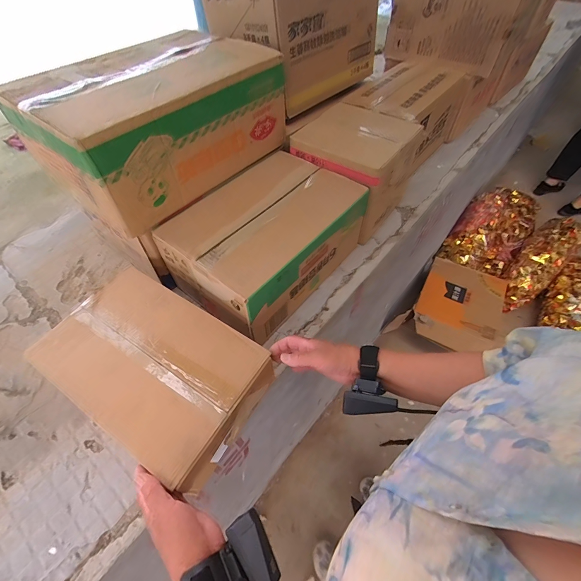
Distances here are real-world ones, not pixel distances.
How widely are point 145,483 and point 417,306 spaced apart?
120.4 centimetres

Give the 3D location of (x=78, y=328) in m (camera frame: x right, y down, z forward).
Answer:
(-0.352, 0.064, 0.523)

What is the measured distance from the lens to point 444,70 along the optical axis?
0.93 metres

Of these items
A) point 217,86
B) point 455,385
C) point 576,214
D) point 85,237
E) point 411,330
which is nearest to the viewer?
point 455,385

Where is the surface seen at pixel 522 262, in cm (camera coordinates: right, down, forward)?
(107.0, -12.9, 144.8)

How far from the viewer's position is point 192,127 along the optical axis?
0.54 m

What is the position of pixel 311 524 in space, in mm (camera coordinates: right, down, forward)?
(70, 785, 1055)

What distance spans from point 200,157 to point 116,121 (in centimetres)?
15.3

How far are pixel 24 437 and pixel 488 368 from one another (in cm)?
71.3

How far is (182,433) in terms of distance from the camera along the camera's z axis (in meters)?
0.43

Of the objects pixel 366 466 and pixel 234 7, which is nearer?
pixel 234 7

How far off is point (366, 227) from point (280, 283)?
32.3 centimetres

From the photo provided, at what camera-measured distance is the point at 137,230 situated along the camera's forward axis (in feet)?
1.83

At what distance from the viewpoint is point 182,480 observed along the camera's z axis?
15.53 inches

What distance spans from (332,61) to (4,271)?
3.126 feet

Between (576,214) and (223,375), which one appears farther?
(576,214)

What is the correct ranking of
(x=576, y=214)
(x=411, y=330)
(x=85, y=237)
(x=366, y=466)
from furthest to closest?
(x=576, y=214) → (x=411, y=330) → (x=366, y=466) → (x=85, y=237)

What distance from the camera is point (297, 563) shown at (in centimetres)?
100.2

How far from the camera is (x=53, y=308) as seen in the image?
0.68m

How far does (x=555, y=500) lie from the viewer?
176 mm

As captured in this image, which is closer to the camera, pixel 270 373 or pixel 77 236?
pixel 270 373

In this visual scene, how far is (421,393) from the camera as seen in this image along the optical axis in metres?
0.41

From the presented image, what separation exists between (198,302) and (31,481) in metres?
0.39
